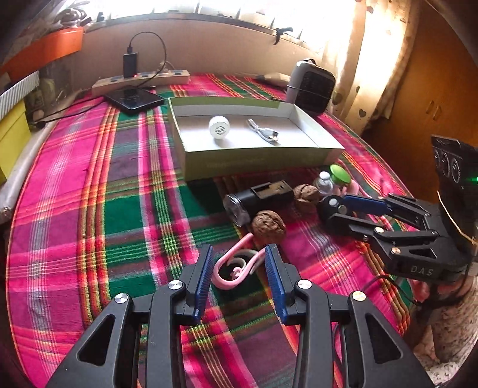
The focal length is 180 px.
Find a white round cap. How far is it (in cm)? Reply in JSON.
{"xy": [219, 127], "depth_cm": 22.0}
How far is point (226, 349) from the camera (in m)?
0.094
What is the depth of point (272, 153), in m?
0.192
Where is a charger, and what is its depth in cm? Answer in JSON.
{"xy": [130, 65], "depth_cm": 28.7}
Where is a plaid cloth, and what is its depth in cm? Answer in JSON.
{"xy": [105, 194], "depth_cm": 14.5}
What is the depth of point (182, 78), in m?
0.360
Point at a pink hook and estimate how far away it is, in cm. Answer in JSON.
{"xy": [227, 284], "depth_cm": 11.7}
